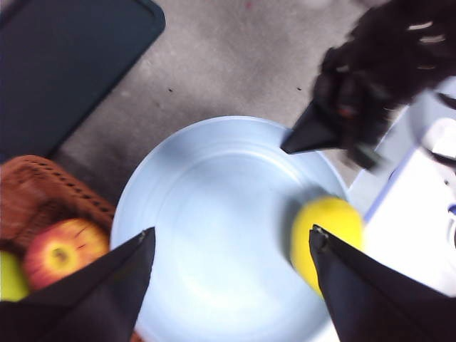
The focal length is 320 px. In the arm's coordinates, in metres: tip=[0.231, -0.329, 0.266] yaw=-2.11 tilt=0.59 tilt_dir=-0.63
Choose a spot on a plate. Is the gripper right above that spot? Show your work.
Plate: pixel (221, 194)
Where the gripper would land: (222, 243)
Gap right in the picture ≈ -0.001 m
Gap up in the picture ≈ 0.045 m
Picture right, in the arm's axes = (cos(yaw), sin(yaw)) = (cos(-2.11), sin(-2.11)) = (-0.513, -0.858)
Picture up, in the arm's axes = (-sin(yaw), cos(yaw)) = (0.858, -0.513)
Move = gap right × picture right + gap up × picture up = -0.001 × (-0.513, -0.858) + 0.045 × (0.858, -0.513) = (0.039, -0.022) m
Goal = tip + move = (0.231, -0.329) + (0.039, -0.022) = (0.270, -0.351) m
Length of the move = √(0.039² + (-0.022)²) = 0.045 m
Lined up (within 0.02 m)? 0.045 ≥ 0.02, so no
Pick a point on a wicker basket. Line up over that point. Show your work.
Wicker basket: pixel (40, 195)
Where the gripper would land: (222, 243)
Gap right in the picture ≈ -0.197 m
Gap up in the picture ≈ 0.053 m
Picture right, in the arm's axes = (cos(yaw), sin(yaw)) = (cos(-2.11), sin(-2.11)) = (-0.513, -0.858)
Picture up, in the arm's axes = (-sin(yaw), cos(yaw)) = (0.858, -0.513)
Move = gap right × picture right + gap up × picture up = -0.197 × (-0.513, -0.858) + 0.053 × (0.858, -0.513) = (0.147, 0.142) m
Goal = tip + move = (0.231, -0.329) + (0.147, 0.142) = (0.378, -0.187) m
Length of the move = √(0.147² + 0.142²) = 0.204 m
Lined up already (within 0.02 m)? 0.204 ≥ 0.02, so no
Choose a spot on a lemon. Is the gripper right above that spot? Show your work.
Lemon: pixel (328, 211)
Where the gripper would land: (222, 243)
Gap right in the picture ≈ 0.086 m
Gap up in the picture ≈ 0.024 m
Picture right, in the arm's axes = (cos(yaw), sin(yaw)) = (cos(-2.11), sin(-2.11)) = (-0.513, -0.858)
Picture up, in the arm's axes = (-sin(yaw), cos(yaw)) = (0.858, -0.513)
Move = gap right × picture right + gap up × picture up = 0.086 × (-0.513, -0.858) + 0.024 × (0.858, -0.513) = (-0.024, -0.086) m
Goal = tip + move = (0.231, -0.329) + (-0.024, -0.086) = (0.207, -0.415) m
Length of the move = √((-0.024)² + (-0.086)²) = 0.089 m
Lined up (within 0.02 m)? 0.089 ≥ 0.02, so no
